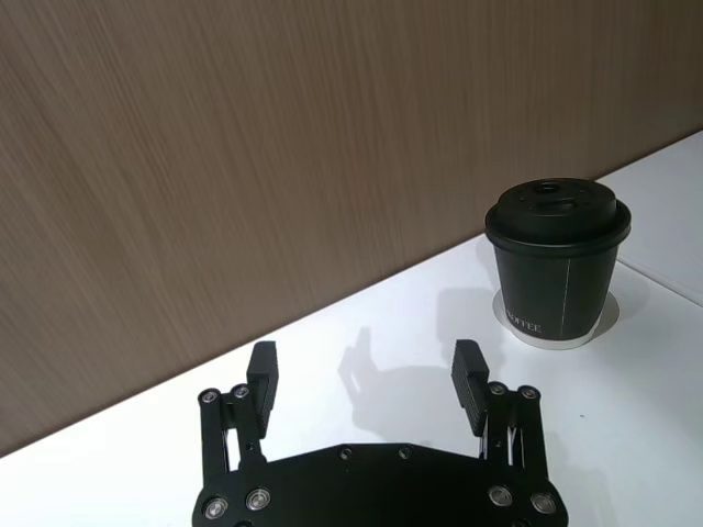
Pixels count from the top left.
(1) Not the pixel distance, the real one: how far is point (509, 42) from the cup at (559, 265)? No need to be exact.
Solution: Roughly 26 centimeters.
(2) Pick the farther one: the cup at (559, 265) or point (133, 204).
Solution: Point (133, 204).
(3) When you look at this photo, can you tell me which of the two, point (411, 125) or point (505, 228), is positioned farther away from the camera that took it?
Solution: Point (411, 125).
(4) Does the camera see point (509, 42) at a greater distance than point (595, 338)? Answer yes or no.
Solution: Yes.
